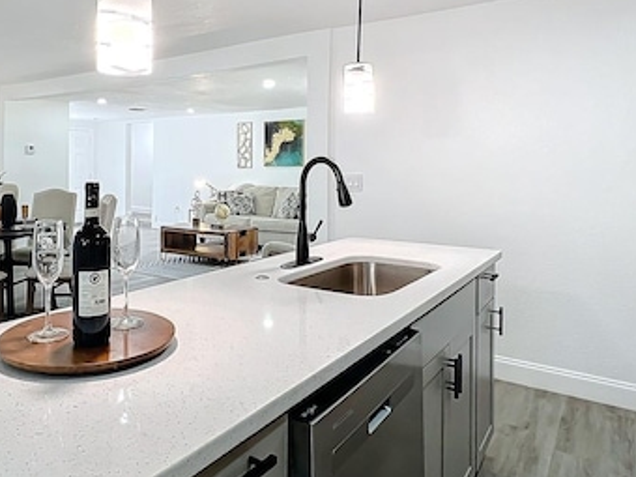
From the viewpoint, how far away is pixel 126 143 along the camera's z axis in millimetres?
10905

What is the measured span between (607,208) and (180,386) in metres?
2.80

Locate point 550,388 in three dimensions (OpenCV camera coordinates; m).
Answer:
(1.27, 0.81, 3.40)

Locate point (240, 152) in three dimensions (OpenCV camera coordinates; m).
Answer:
(-1.39, -1.53, 9.31)

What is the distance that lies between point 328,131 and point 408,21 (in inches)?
36.1

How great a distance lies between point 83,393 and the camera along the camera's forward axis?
978 mm

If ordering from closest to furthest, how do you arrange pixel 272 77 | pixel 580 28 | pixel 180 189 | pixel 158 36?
pixel 580 28 < pixel 158 36 < pixel 272 77 < pixel 180 189

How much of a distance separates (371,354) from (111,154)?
10.8 metres

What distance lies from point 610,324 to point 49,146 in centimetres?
664

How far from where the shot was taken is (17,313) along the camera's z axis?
14.3ft

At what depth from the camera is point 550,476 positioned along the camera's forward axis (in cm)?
251

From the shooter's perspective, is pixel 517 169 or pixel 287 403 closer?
pixel 287 403

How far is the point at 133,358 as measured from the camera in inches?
43.0

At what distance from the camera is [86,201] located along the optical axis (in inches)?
43.7

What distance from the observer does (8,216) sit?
4.36 meters

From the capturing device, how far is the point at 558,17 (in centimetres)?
311

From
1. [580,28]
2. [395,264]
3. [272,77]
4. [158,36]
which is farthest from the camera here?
[272,77]

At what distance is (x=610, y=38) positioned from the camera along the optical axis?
9.87 feet

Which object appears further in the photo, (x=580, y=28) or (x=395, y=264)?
(x=580, y=28)

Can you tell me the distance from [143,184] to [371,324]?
1040cm

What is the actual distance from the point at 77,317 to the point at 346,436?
61cm

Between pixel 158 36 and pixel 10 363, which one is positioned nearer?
pixel 10 363

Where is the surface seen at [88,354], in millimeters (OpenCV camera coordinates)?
(-477, 237, 1104)
